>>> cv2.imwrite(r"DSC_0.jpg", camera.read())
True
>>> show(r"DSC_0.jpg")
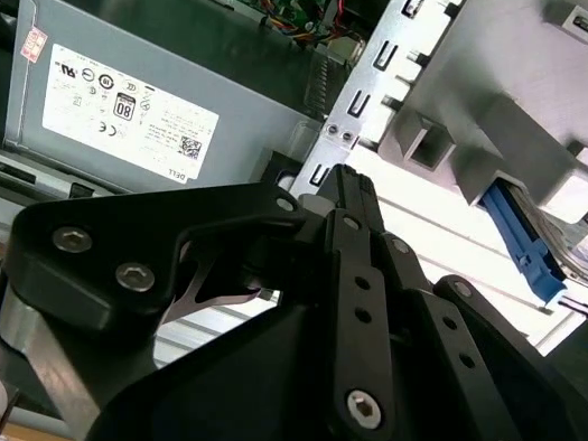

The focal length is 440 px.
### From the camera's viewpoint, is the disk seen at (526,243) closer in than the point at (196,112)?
No

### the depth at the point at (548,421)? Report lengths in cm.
8.5 centimetres

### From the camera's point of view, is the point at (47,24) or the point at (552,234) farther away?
The point at (552,234)

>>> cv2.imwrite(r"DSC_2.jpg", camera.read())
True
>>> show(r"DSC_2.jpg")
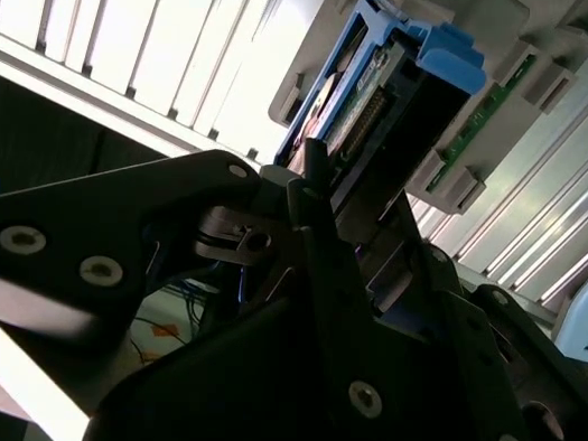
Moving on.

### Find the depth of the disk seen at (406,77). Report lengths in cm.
12.5 centimetres

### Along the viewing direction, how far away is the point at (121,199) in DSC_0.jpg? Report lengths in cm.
9.1 centimetres

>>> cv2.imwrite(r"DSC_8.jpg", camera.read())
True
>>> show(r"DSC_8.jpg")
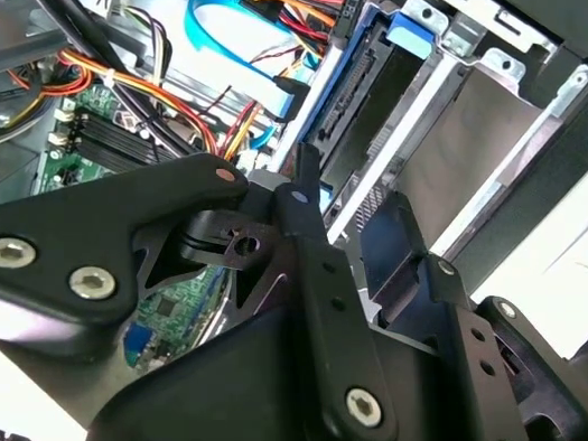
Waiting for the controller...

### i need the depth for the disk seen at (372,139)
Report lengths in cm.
18.5 centimetres

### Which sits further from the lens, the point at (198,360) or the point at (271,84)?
The point at (271,84)

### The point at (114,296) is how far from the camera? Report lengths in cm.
6.7 centimetres

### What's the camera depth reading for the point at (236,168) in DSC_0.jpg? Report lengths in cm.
22.2 centimetres

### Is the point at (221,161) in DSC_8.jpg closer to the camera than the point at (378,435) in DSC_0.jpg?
No

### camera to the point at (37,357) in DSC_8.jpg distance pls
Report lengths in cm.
6.5 centimetres

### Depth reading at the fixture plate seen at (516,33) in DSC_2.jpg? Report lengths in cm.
33.4 centimetres

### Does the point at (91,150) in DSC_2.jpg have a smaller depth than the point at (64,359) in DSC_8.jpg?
No

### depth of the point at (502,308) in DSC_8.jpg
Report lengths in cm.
11.6 centimetres

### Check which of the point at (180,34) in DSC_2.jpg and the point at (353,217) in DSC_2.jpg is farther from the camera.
The point at (180,34) in DSC_2.jpg

